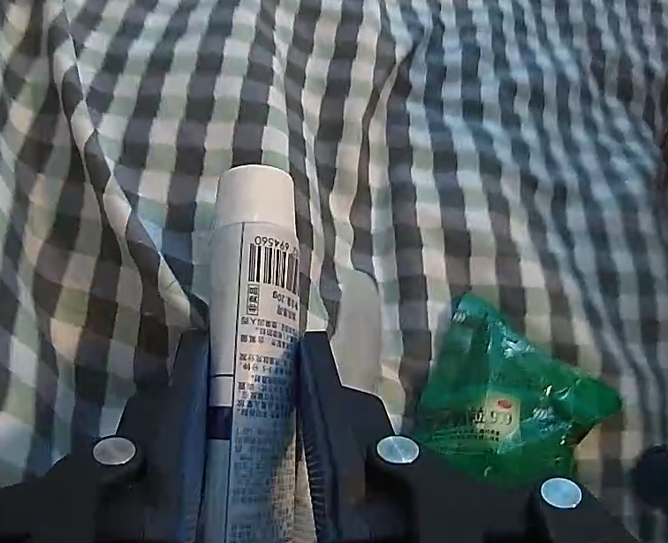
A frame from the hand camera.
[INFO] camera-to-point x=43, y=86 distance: 0.146m.
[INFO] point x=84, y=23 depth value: 0.180m.
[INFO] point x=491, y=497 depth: 0.073m.
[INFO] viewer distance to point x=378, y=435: 0.086m.
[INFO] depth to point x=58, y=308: 0.131m.
